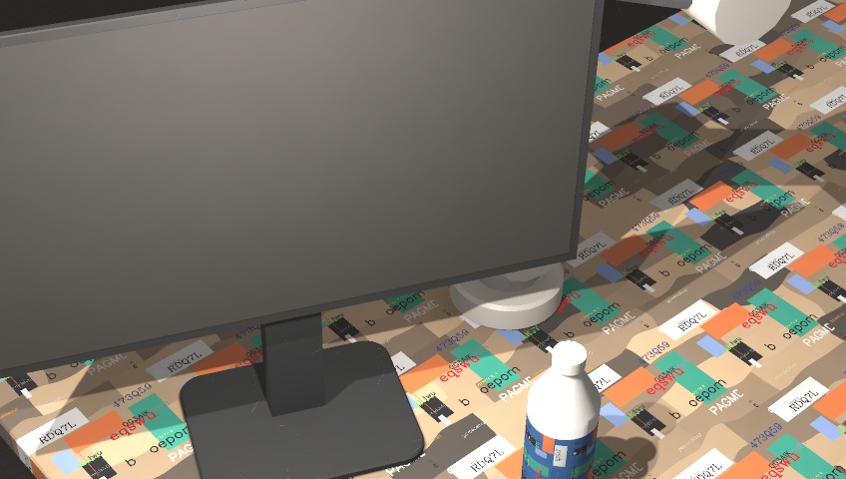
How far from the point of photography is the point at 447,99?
1.274 metres

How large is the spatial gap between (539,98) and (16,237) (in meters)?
0.462

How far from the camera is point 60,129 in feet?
3.850

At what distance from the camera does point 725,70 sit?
1963 millimetres

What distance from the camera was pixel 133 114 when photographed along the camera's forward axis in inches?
46.67

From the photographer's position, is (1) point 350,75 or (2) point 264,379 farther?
(2) point 264,379

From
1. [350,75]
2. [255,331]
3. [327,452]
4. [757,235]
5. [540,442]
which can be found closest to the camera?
[350,75]

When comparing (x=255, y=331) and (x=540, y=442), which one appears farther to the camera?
(x=255, y=331)

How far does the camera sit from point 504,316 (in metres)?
1.572

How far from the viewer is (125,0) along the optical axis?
3311mm

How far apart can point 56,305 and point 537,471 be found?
45.8 cm

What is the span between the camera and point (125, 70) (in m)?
1.157

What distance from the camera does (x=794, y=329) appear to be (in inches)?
62.81

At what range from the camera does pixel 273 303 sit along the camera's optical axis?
1366 millimetres

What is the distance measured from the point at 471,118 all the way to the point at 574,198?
0.157 m

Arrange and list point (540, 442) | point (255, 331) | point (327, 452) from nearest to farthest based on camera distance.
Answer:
point (540, 442) → point (327, 452) → point (255, 331)

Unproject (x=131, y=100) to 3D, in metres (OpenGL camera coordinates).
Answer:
(-0.231, 0.110, -1.176)

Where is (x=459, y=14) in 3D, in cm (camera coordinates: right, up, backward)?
(3.0, 18.5, -122.1)

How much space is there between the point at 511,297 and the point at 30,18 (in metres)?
2.003

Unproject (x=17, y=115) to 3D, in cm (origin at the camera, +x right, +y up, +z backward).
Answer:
(-31.5, 9.7, -115.3)

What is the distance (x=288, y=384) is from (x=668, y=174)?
591 mm

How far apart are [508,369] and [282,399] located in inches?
9.52
